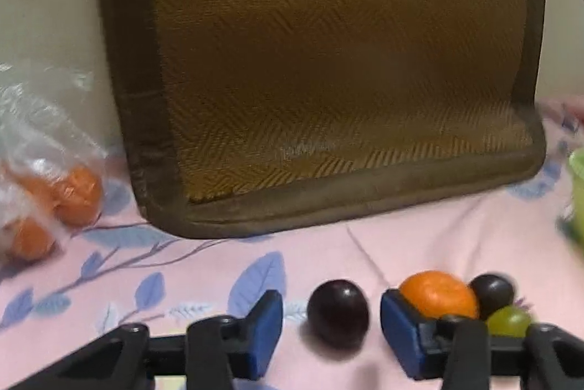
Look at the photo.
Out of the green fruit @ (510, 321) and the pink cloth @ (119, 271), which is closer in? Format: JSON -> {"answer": "green fruit"}
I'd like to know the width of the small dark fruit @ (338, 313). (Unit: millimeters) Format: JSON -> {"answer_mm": 25}
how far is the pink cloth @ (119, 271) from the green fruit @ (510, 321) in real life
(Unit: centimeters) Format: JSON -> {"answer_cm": 19.8}
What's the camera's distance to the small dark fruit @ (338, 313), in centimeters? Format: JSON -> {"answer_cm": 15.7}
